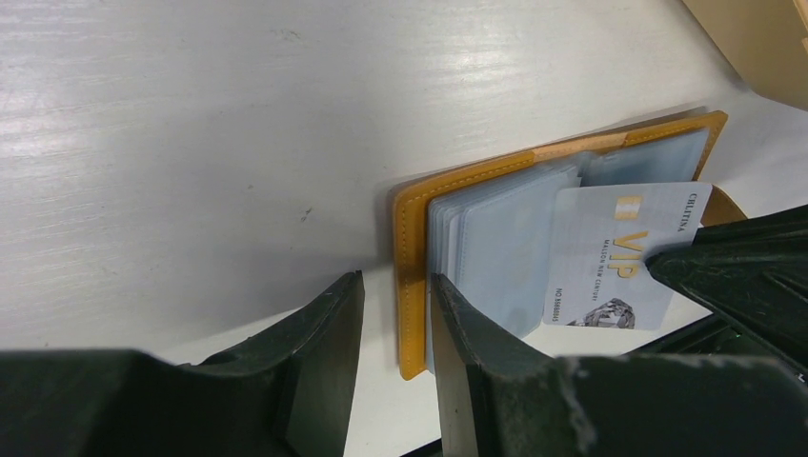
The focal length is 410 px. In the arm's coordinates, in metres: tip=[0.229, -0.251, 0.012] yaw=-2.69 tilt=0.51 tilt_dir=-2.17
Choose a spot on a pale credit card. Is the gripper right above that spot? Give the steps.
Pale credit card: at (618, 223)
Where the gripper would land: (394, 275)
Gap right in the picture ≈ 0.090 m
Gap up in the picture ≈ 0.007 m
Picture right, in the arm's axes = (cos(yaw), sin(yaw)) = (cos(-2.69), sin(-2.69)) = (-0.900, -0.436)
Picture up, in the arm's axes = (-sin(yaw), cos(yaw)) = (0.436, -0.900)
Move = gap right × picture right + gap up × picture up = 0.090 × (-0.900, -0.436) + 0.007 × (0.436, -0.900) = (-0.078, -0.046) m
Goal = tip + move = (0.229, -0.251) + (-0.078, -0.046) = (0.151, -0.297) m
Distance to move = √((-0.078)² + (-0.046)²) = 0.091 m
Lined up (within 0.02 m)? 0.091 ≥ 0.02, so no
